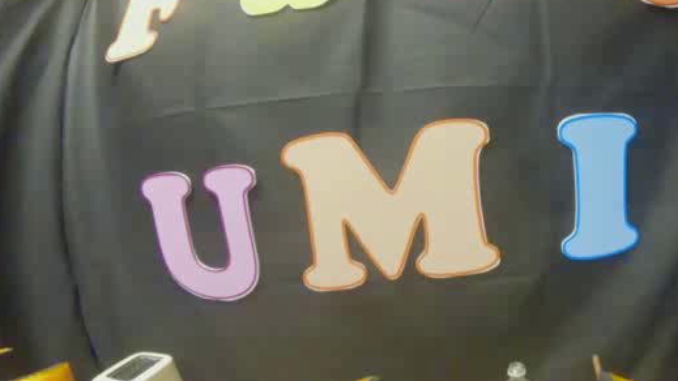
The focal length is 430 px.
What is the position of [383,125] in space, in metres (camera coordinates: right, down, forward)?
(0.076, -0.132, 0.748)

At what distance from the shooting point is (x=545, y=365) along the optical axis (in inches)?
28.06

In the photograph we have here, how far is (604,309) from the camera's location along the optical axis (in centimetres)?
67.7

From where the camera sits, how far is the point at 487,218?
0.72 m

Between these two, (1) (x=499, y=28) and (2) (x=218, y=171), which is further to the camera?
(2) (x=218, y=171)

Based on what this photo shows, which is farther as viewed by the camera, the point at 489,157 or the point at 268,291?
the point at 268,291

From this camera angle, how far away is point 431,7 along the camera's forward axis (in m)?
0.72

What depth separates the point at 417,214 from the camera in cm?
74.4

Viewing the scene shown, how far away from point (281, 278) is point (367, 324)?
0.643ft

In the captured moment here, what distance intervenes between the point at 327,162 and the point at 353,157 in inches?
1.96

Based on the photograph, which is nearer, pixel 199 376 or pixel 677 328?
pixel 677 328

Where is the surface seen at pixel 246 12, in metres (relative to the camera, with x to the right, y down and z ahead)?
(-0.223, -0.409, 0.797)

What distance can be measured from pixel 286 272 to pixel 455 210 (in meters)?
0.35

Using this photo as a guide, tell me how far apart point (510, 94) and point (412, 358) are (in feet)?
2.01

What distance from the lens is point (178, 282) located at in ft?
2.81

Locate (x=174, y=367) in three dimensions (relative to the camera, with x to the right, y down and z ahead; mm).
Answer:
(-425, 439, 860)

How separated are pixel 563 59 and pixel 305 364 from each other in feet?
2.84

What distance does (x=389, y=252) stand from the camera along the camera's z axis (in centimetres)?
76.1

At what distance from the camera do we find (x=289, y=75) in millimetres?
782

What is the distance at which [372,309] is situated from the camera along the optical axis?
30.69 inches

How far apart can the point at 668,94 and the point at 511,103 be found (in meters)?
0.34
